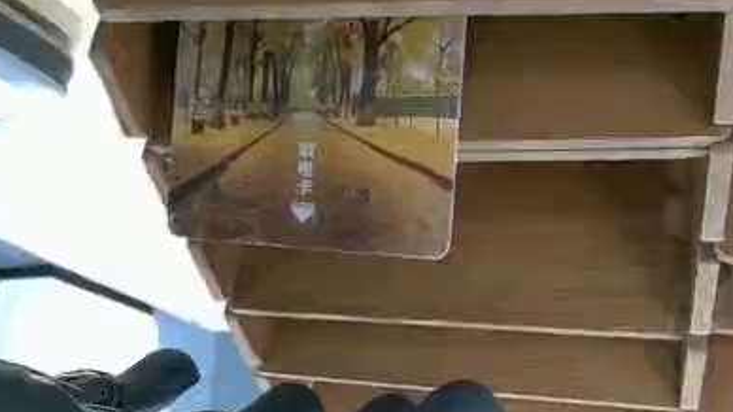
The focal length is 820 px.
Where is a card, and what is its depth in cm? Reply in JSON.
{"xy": [316, 101], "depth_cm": 14.8}
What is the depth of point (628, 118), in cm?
13.6
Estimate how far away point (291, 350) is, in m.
0.215
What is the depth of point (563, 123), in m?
0.139
